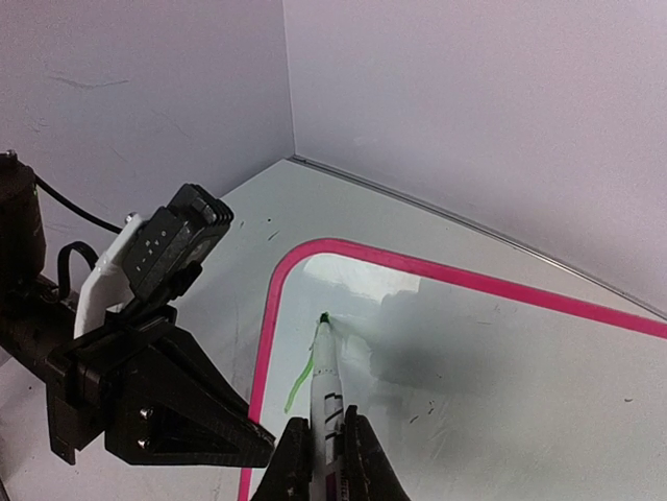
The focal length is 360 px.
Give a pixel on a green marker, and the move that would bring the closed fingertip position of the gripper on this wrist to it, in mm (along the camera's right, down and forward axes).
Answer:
(326, 365), offset (-2, -15, 17)

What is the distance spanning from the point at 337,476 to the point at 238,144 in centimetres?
64.5

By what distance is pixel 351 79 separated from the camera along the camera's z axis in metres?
0.576

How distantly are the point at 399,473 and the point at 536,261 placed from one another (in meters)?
0.448

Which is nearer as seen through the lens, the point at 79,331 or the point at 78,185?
the point at 79,331

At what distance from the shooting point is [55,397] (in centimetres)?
11.5

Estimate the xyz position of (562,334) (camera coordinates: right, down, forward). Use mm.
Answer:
(89, 31, 113)

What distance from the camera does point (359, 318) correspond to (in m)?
0.138

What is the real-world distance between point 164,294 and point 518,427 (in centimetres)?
16.3

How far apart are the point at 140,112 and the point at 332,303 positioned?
0.474 m

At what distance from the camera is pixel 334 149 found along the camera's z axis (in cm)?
69.8

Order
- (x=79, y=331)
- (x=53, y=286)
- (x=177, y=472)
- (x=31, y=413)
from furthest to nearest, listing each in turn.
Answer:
(x=31, y=413)
(x=177, y=472)
(x=53, y=286)
(x=79, y=331)

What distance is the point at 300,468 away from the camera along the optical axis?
0.227 feet

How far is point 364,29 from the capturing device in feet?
1.646

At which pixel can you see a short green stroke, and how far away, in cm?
[300,383], 14.9 cm

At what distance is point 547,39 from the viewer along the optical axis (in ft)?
1.115

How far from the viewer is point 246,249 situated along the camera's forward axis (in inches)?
20.43

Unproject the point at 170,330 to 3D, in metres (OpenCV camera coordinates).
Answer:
(-0.083, 0.042, 0.176)

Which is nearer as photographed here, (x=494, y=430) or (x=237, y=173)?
(x=494, y=430)
